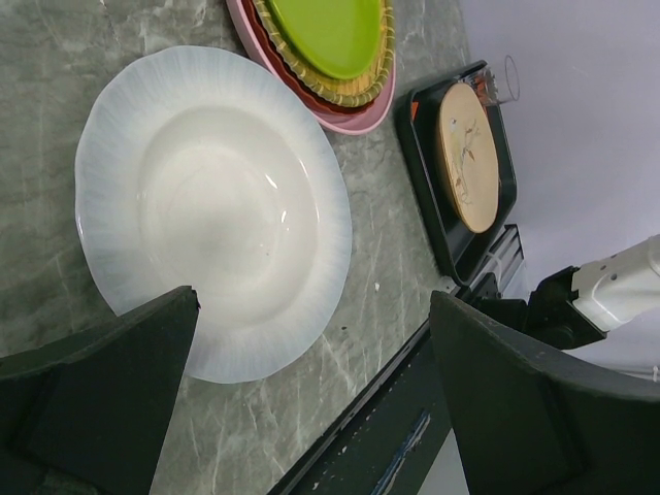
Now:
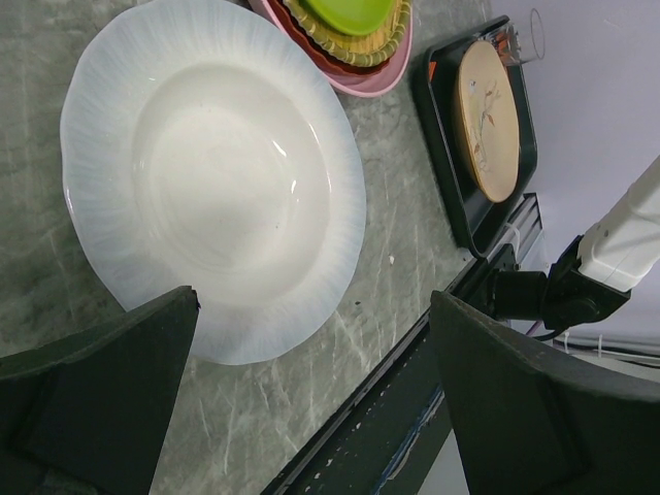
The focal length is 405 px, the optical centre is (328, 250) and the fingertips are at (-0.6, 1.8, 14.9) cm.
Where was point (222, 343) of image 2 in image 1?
[214, 362]
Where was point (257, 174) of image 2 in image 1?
[249, 205]
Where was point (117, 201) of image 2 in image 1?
[121, 227]
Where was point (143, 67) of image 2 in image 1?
[150, 108]
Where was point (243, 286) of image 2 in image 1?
[235, 307]
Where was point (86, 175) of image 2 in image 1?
[95, 204]
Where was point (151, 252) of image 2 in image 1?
[150, 274]
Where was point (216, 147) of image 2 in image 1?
[212, 180]
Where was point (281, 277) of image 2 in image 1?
[270, 301]
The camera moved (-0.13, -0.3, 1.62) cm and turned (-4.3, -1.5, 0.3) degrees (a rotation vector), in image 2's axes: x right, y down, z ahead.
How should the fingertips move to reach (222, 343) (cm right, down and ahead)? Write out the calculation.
Same point in image 1: (214, 362)
Lens distortion: small
Corrected for the turn = (214, 362) rotated by (4.3, 1.5, -0.3) degrees = (228, 330)
Shift in y = 330 - 343 = -13 px
Pixels from centre = 330 - 250 = 80 px
Depth = (focal length · move down - pixels from centre · move ahead) / shift = (405 · (-0.3) - 80 · 1.62) / (-13) = (-121.5 - 129.6) / (-13) = -251.1 / (-13) = 19.3 cm
Right of the camera = (x - centre x) · depth / focal length = (222 - 328) · 19.3 / 405 = -5.1 cm
Down from the camera = (y - centre y) · depth / focal length = (343 - 250) · 19.3 / 405 = 4.4 cm
From the fingertips = (right, down, depth) - fingertips = (-5.1, 4.4, 19.3) - (-0.6, 1.8, 14.9) = (-4.5, 2.6, 4.4) cm
Between the fingers? no
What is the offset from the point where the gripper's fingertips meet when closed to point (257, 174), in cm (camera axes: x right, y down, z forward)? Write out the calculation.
Same point in image 1: (249, 205)
Lens distortion: small
Corrected for the turn = (249, 205) rotated by (4.3, 1.5, -0.3) degrees = (259, 175)
Shift in x = 259 - 257 = 2 px, too small to triangulate
Depth ≈ 24.6 cm
Right of the camera = (x - centre x) · depth / focal length = (257 - 328) · 24.6 / 405 = -4.3 cm
Down from the camera = (y - centre y) · depth / focal length = (174 - 250) · 24.6 / 405 = -4.6 cm
From the fingertips = (right, down, depth) - fingertips = (-4.3, -4.6, 24.6) - (-0.6, 1.8, 14.9) = (-3.7, -6.4, 9.7) cm
Between the fingers? no
